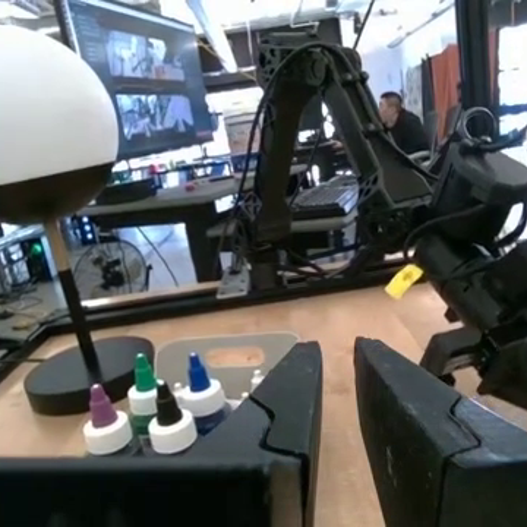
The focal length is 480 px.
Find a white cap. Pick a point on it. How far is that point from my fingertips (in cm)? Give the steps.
Where the fingertips would meet: at (333, 351), depth: about 11.0 cm
White cap: at (173, 438), depth: about 28.1 cm
Ahead = object depth - fingertip depth = 28.1 - 11.0 = 17.1 cm
Right of the fingertips: about -7.9 cm
Down from the fingertips: about 8.2 cm
Straight-line distance = sqrt(ahead^2 + right^2 + down^2) = sqrt(17.1^2 + (-7.9)^2 + 8.2^2) = 20.5 cm
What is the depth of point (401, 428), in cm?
7.4
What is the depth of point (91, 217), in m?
1.308
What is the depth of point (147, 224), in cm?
126.1
